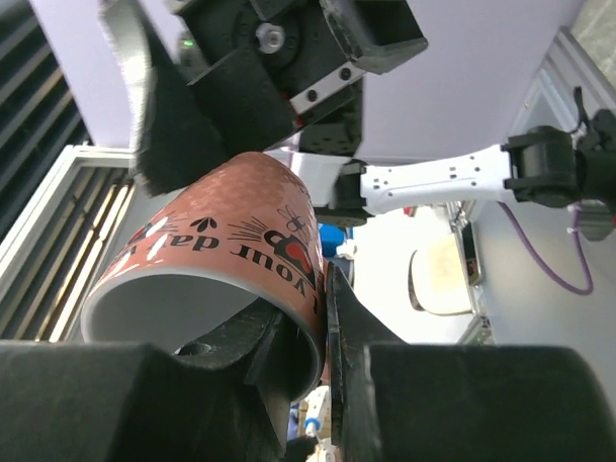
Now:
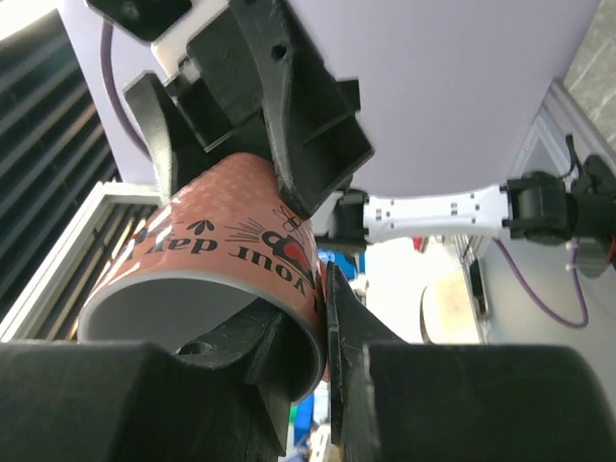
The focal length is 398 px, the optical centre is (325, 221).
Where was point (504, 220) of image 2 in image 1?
[506, 181]
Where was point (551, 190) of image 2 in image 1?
[558, 145]
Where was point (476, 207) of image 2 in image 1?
[476, 169]
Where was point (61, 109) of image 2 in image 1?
[27, 68]
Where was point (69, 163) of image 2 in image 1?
[41, 127]
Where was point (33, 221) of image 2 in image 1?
[7, 189]
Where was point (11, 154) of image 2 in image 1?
out of view
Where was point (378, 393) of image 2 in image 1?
on the gripper
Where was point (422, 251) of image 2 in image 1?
[412, 215]
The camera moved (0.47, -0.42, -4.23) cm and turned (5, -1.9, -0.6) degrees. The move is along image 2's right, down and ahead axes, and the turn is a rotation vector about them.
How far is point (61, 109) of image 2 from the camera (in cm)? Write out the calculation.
Match in image 1: (27, 68)
Lens distortion: small
Corrected for the turn = (27, 68) rotated by (-5, 1.9, 0.6) degrees = (57, 107)
Parallax in x = 57 − 61 = -4 px, too small to triangulate
Depth ≈ 253.5 cm
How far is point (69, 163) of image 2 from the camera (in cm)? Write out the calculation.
Match in image 1: (41, 127)
Lens distortion: small
Corrected for the turn = (41, 127) rotated by (-5, 1.9, 0.6) degrees = (66, 162)
Parallax in x = 66 − 69 = -3 px, too small to triangulate
Depth ≈ 265.9 cm
